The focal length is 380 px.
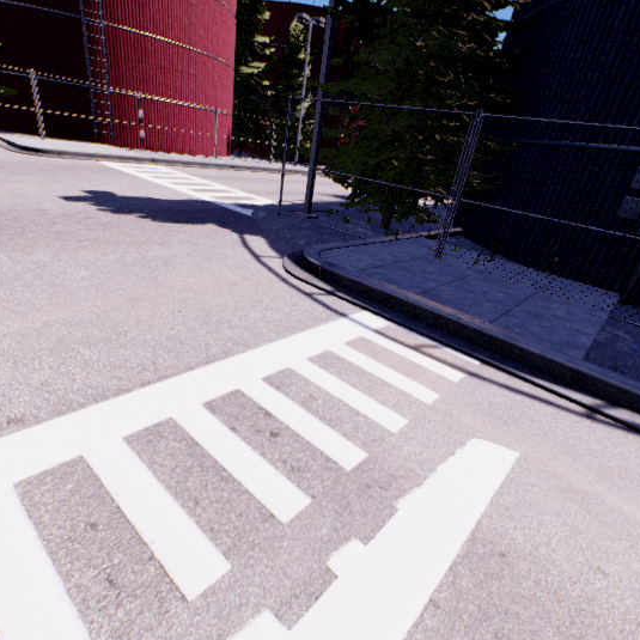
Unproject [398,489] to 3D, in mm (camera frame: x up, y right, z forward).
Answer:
(-1313, 608, 2869)

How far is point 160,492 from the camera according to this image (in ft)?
8.36

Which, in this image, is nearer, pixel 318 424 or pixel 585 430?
pixel 318 424

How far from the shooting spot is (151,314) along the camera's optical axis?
4.94 metres

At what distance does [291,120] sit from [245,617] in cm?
3821

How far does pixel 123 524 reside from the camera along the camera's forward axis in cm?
230

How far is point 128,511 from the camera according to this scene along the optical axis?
239 centimetres

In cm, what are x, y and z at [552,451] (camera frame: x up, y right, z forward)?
(-126, 221, 357)

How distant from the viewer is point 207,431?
10.3 feet

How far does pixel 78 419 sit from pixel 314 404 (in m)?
2.00

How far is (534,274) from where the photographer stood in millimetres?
9052

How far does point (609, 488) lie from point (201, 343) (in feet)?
13.9

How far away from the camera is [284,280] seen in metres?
6.88

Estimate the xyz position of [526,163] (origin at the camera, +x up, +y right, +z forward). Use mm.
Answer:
(4160, 5543, 10526)

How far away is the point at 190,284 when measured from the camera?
19.9 feet

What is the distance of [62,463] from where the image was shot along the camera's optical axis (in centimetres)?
265

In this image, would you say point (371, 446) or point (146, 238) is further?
point (146, 238)

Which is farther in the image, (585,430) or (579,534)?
(585,430)

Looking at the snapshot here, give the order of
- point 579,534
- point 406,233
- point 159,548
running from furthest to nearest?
point 406,233, point 579,534, point 159,548

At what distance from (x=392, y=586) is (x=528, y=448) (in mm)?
2102

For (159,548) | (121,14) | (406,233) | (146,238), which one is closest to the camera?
(159,548)

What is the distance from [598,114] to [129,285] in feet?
33.8

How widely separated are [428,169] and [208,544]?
33.7 ft
